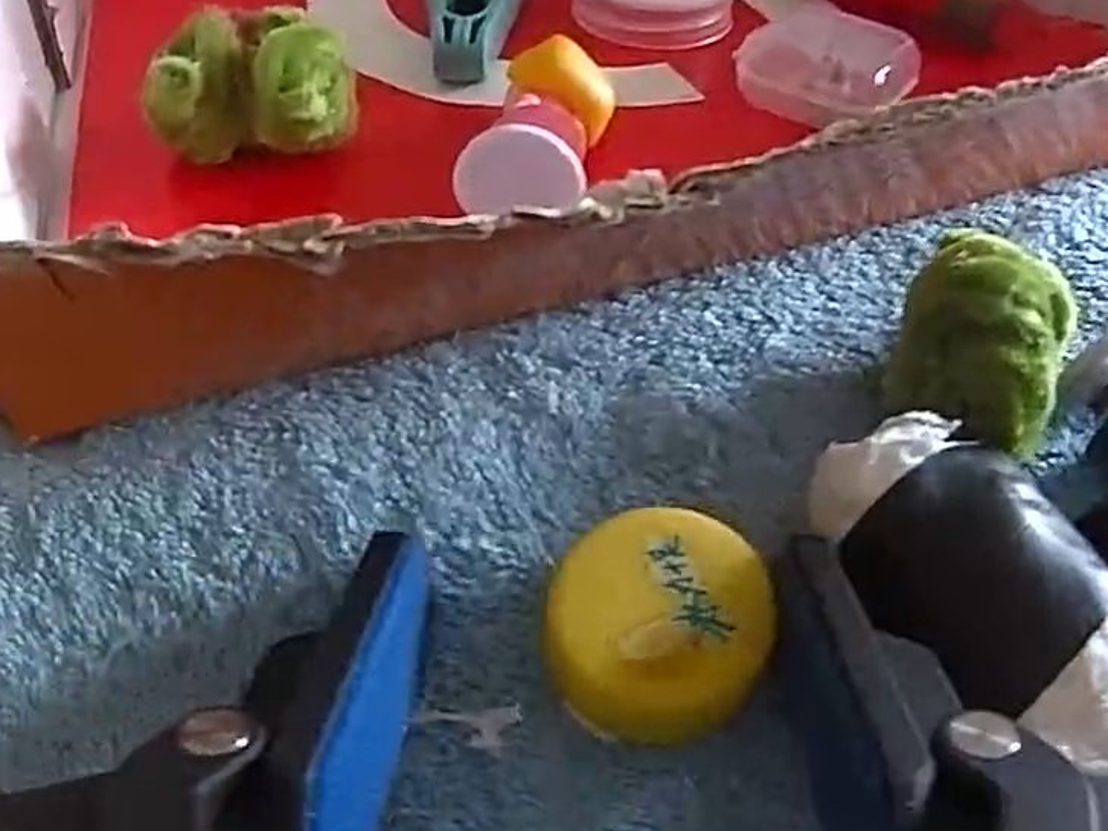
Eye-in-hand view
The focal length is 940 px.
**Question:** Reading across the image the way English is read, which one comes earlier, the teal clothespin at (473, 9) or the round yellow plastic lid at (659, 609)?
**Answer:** the teal clothespin

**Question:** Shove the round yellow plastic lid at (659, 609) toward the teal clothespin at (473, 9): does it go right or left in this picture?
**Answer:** left

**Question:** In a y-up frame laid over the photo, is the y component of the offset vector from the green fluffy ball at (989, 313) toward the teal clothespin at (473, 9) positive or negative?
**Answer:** positive

